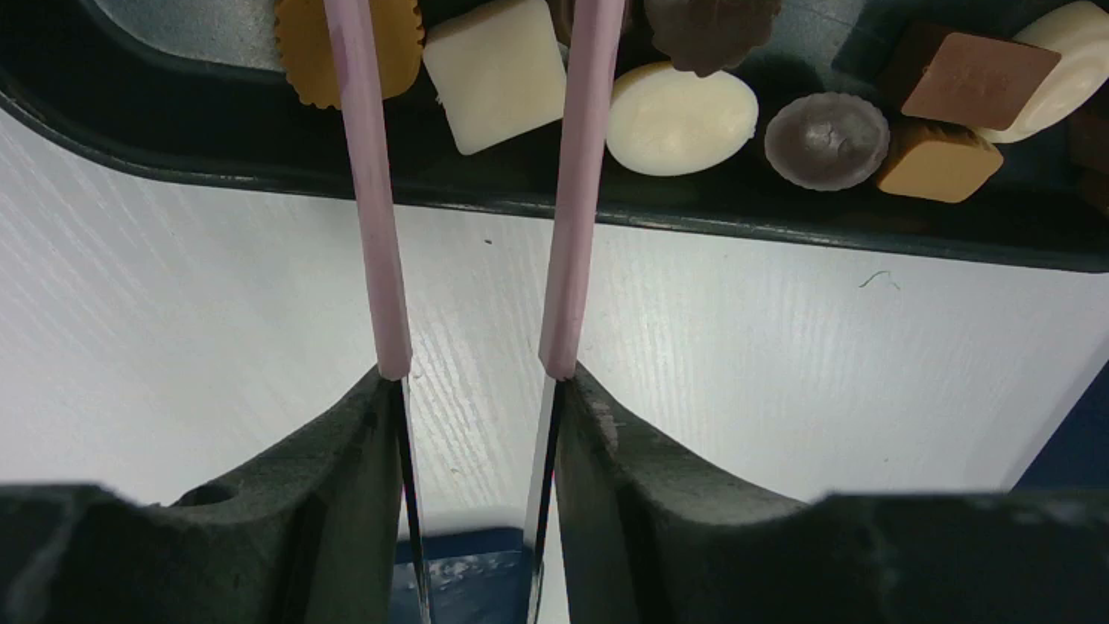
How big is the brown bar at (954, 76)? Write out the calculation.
Physical size: about 3.7 cm
Edge pixels: (890, 62), (1032, 94)
Size in the image = sqrt((1032 - 890)^2 + (94 - 62)^2) = 146 px
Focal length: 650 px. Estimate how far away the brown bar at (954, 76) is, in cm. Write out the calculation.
Depth = focal length * physical size / size in the image = 650 * 3.7 / 146 = 16.5 cm
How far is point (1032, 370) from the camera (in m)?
0.281
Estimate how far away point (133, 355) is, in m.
0.187
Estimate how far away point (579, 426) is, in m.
0.098
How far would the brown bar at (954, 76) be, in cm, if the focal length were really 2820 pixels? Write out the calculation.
Depth = focal length * physical size / size in the image = 2820 * 3.7 / 146 = 71.5 cm
